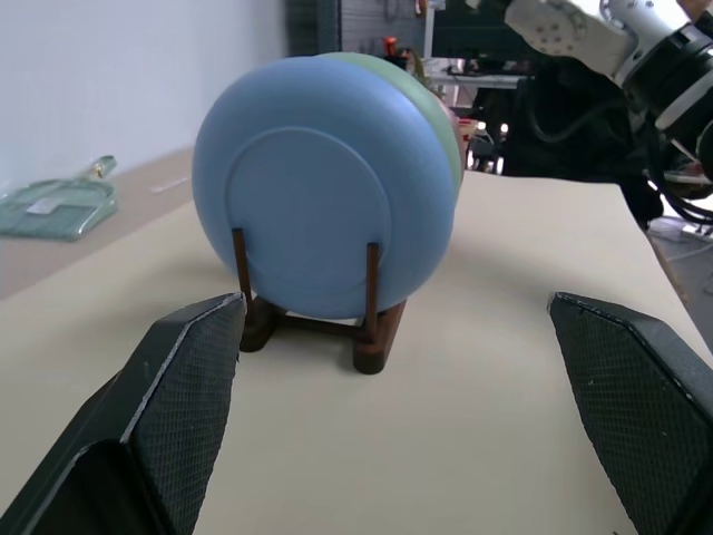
> Tell me how far it is between the blue plate at x=322, y=188 and pixel x=579, y=44.
Options: 15.6 cm | 39.0 cm | 24.7 cm | 61.6 cm
24.7 cm
> Tell me how far it is between pixel x=51, y=217 and pixel x=201, y=429.
Options: 56.9 cm | 122.5 cm
56.9 cm
> Tell me how far it is between pixel x=695, y=446 and pixel x=222, y=188.
Options: 8.8 cm | 26.7 cm | 15.3 cm | 46.5 cm
26.7 cm
> Tell me how far it is between pixel x=642, y=36 and pixel x=668, y=307.
Options: 6.2 cm | 11.9 cm | 22.8 cm
22.8 cm
> Find the distance between pixel x=201, y=429 and the camera.
Options: 13.8 cm | 7.5 cm
7.5 cm
> Estimate the depth separation of pixel x=51, y=217 relative to the blue plate at x=322, y=188.
Options: 6.7 cm | 26.1 cm | 13.2 cm
26.1 cm
